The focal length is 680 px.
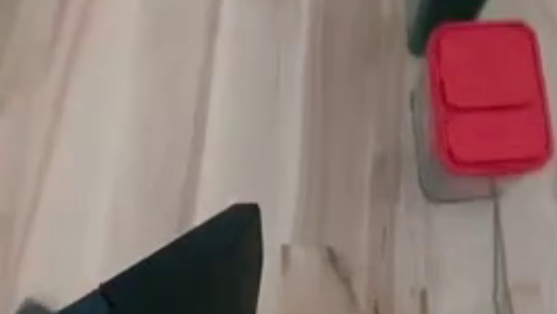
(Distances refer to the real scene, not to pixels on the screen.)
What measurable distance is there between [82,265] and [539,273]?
0.228 metres

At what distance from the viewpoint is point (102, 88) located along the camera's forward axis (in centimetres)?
37.0

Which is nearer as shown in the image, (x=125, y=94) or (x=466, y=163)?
(x=466, y=163)

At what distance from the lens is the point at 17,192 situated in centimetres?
36.2

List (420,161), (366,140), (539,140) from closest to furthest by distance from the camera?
(539,140)
(420,161)
(366,140)

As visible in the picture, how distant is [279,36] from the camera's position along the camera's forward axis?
368 millimetres

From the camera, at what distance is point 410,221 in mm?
340

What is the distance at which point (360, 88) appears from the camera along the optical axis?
0.357 meters

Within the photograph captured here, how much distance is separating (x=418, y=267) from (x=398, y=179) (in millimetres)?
46

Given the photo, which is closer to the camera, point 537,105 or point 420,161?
point 537,105

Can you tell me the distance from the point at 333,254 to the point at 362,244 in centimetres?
1.6

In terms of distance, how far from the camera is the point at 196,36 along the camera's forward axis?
372mm

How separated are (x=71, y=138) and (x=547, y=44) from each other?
0.259 metres

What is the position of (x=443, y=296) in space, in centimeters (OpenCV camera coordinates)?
(8.3, 7.0, 33.1)

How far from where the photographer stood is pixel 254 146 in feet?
1.167

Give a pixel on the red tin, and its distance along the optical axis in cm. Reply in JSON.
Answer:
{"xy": [489, 100], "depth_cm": 26.7}

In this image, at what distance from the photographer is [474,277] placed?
0.331m

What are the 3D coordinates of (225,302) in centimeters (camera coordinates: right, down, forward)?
(-0.6, 1.8, 8.8)
